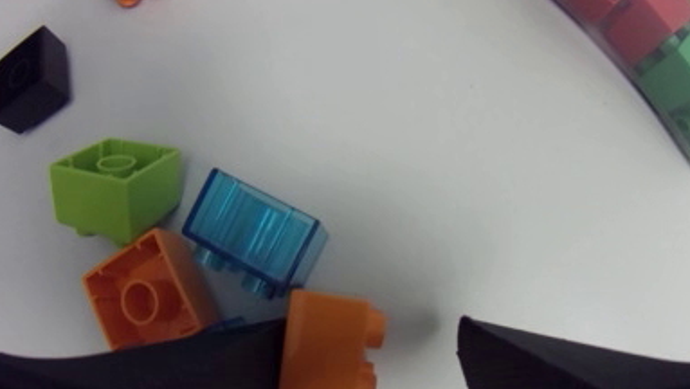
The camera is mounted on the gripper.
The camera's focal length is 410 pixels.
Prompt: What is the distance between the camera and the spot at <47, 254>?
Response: 130mm

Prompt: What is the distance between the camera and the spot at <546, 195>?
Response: 128mm

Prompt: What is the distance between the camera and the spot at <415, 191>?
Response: 130mm

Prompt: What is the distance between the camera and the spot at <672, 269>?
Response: 121mm

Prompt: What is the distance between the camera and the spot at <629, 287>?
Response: 120mm

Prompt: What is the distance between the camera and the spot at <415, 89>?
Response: 138mm

